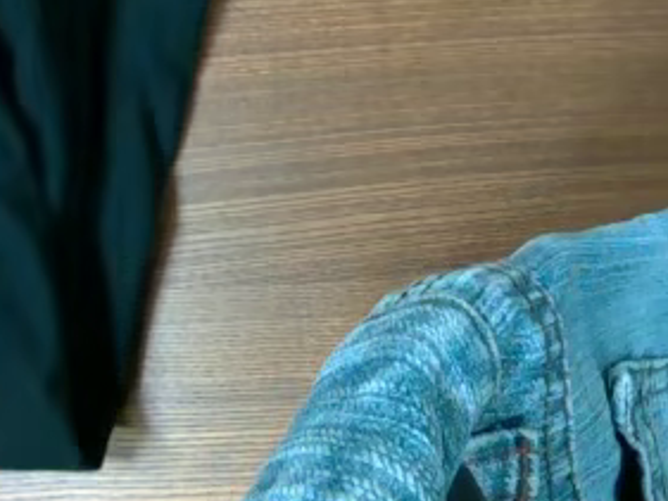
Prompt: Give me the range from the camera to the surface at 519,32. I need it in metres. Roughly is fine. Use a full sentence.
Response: The range from the camera to the surface at 519,32 is 0.36 m.

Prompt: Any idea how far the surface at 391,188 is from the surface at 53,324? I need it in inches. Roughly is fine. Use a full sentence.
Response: The surface at 391,188 and the surface at 53,324 are 6 in apart.

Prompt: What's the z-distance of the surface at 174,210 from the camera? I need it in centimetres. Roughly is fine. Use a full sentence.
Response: The z-distance from the camera to the surface at 174,210 is 36 cm.

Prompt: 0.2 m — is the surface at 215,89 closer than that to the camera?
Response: No.

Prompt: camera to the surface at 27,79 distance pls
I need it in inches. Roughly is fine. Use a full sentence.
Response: The surface at 27,79 has a depth from the camera of 13 in.

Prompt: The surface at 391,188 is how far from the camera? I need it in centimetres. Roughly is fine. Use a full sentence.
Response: In camera coordinates, the surface at 391,188 has a depth of 35 cm.

